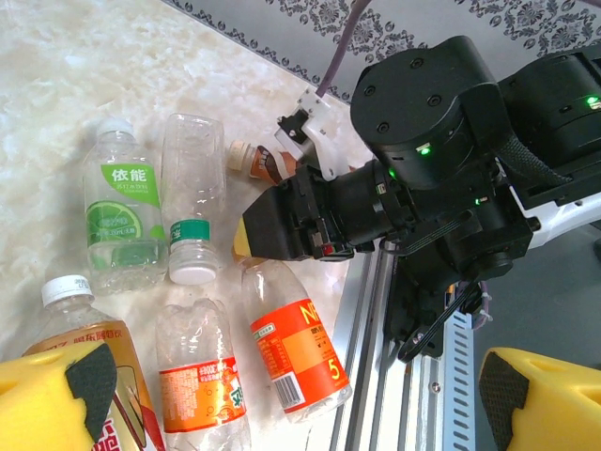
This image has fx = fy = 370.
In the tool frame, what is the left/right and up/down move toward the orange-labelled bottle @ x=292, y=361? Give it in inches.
left by 0.1 inches, down by 5.7 inches

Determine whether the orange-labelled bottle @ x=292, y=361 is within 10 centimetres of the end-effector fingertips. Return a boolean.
false

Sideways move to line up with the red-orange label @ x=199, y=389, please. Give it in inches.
left by 2.6 inches

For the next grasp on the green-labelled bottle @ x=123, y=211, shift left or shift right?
left

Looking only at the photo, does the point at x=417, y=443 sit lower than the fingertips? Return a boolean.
true

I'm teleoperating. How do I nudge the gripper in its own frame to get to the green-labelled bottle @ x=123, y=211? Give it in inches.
left by 5.3 inches, down by 1.7 inches, forward by 7.6 inches

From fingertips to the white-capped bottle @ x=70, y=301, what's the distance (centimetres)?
approx. 22.7 centimetres

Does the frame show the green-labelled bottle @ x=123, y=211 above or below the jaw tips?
above

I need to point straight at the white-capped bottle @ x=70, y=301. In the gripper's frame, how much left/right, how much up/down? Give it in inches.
left by 6.2 inches, down by 3.4 inches

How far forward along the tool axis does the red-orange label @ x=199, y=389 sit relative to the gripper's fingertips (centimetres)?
approx. 10.6 centimetres

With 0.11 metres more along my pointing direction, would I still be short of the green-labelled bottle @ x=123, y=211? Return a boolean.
true

